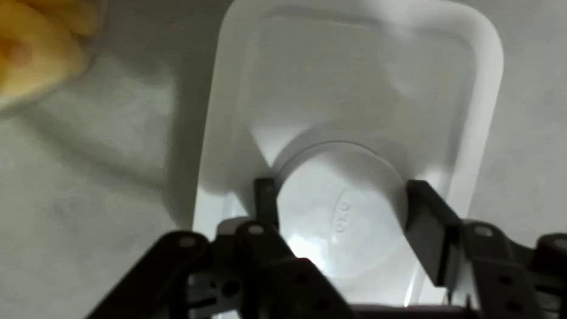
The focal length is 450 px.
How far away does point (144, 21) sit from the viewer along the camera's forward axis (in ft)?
0.660

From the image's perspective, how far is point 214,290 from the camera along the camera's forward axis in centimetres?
11.6

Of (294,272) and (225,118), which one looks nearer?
(294,272)

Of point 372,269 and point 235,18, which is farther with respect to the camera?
point 372,269

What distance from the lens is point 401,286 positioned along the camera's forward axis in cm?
19.4

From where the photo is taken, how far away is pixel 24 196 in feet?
0.741

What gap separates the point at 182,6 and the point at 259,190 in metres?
0.100

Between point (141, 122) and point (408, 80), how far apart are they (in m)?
0.126

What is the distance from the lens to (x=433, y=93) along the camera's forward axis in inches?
7.22

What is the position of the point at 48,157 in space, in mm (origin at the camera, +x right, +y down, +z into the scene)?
(-118, -1, 220)

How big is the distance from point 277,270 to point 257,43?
0.098 m

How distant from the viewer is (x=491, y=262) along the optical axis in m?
0.105

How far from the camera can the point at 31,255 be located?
237mm

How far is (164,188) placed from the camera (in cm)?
22.9

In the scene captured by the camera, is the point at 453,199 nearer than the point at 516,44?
Yes

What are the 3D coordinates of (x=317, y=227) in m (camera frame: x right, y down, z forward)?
(0.013, 0.027, 0.178)

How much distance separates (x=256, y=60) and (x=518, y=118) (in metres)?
0.142
